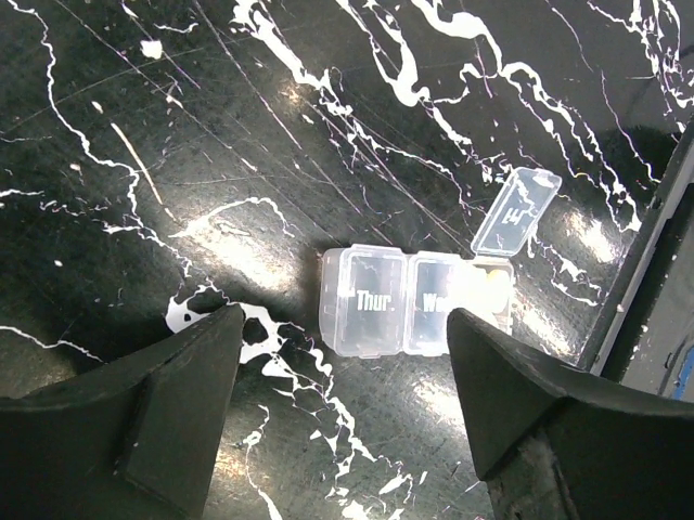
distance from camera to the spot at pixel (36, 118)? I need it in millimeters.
124 mm.

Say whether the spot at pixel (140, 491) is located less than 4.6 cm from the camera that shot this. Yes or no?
No.

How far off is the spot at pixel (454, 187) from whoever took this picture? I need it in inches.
7.7 in.

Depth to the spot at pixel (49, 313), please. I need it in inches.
5.0 in.

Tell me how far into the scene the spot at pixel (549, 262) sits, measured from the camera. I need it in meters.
0.228 m.

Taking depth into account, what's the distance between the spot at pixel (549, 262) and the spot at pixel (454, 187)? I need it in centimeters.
7.6 cm.

